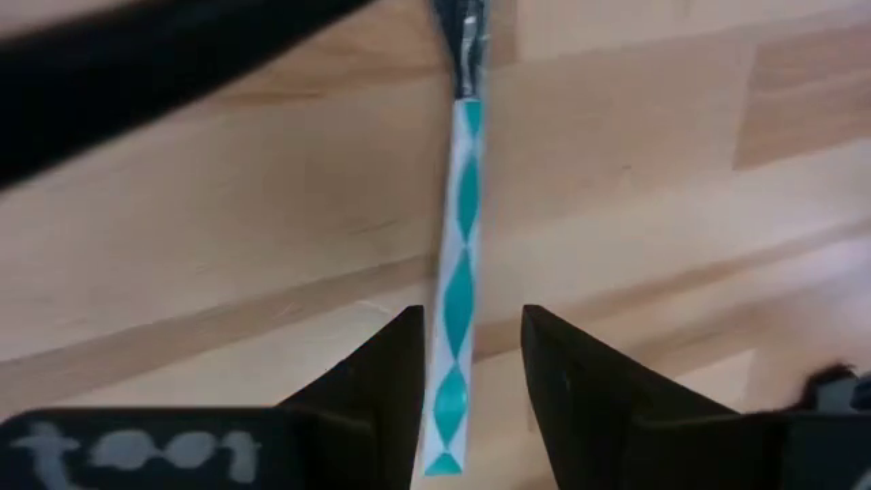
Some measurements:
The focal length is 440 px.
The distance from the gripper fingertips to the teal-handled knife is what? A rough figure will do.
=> around 7 centimeters
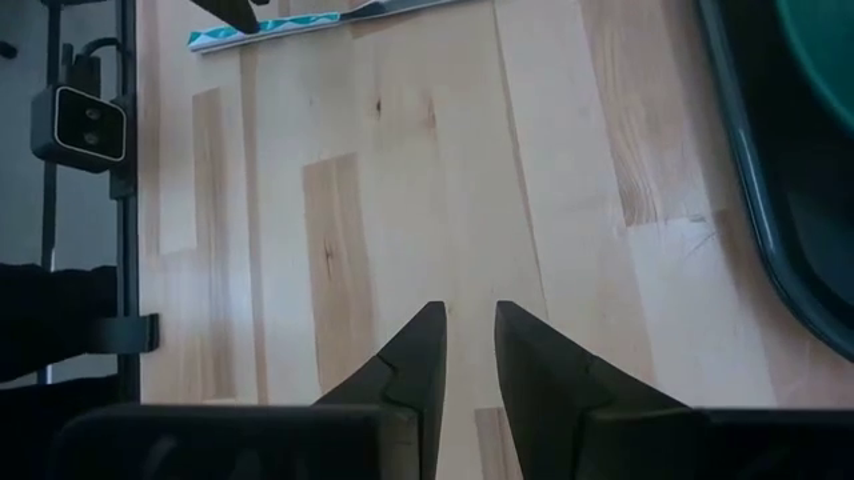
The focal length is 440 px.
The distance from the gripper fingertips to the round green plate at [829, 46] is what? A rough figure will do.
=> around 20 centimeters
